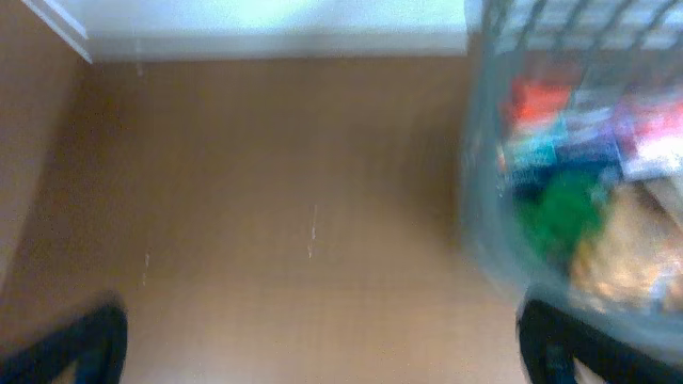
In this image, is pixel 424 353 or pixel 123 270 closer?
pixel 424 353

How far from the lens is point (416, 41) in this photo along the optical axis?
0.56 metres

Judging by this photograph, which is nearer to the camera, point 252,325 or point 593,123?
point 593,123

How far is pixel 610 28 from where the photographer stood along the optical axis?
358 mm

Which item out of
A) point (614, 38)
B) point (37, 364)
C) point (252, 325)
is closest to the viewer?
point (37, 364)

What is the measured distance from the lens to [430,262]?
45.7 cm

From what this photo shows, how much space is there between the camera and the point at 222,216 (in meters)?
0.50

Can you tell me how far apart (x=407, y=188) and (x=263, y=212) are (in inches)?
8.20

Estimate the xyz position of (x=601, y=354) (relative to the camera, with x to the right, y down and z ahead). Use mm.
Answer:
(51, 32, 68)

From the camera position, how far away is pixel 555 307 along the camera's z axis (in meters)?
0.08

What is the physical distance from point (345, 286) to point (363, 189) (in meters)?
0.14

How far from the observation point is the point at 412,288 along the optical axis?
45.0 centimetres

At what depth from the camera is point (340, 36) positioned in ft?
1.88

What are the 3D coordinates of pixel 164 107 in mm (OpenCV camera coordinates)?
(-294, -142, 568)

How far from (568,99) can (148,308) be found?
0.61 m

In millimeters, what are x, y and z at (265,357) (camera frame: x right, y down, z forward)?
(-101, 212, 444)

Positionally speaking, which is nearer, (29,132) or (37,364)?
(37,364)

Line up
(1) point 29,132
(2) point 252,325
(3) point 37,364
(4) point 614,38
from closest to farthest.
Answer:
(3) point 37,364 → (4) point 614,38 → (2) point 252,325 → (1) point 29,132

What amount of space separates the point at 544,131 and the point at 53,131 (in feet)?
2.44

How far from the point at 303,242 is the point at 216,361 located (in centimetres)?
19.0

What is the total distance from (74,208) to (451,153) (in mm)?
580

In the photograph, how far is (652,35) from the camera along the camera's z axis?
35.4 cm

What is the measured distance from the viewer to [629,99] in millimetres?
394
